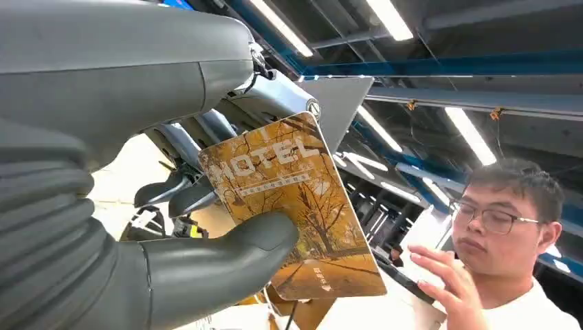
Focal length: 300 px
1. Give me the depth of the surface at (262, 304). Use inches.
That's 19.5 in.
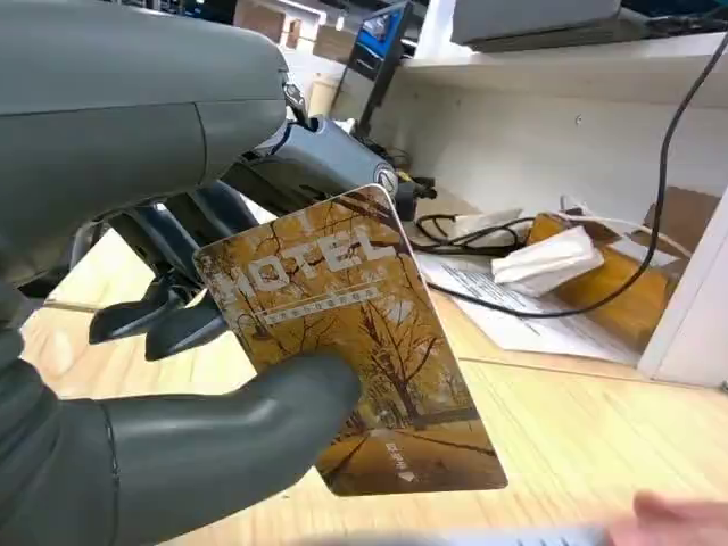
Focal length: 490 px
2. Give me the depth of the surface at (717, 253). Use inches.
That's 13.0 in.
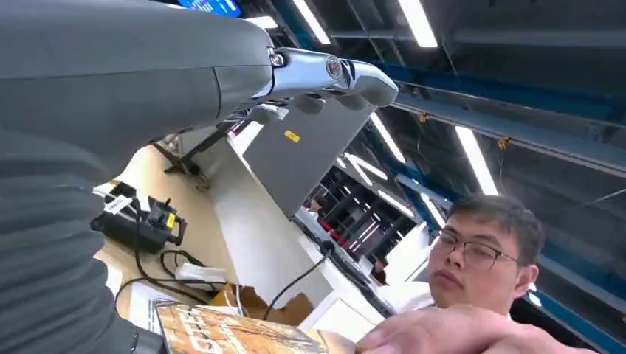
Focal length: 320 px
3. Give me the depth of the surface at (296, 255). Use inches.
That's 29.3 in.
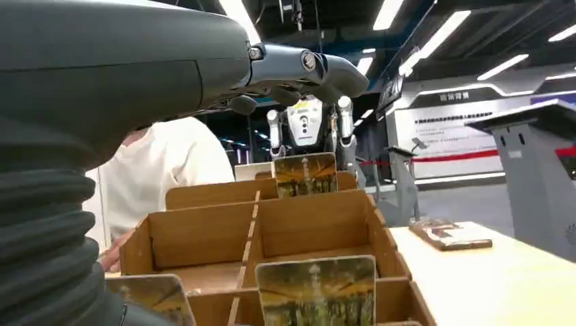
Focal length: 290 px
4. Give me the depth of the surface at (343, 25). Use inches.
That's 118.6 in.
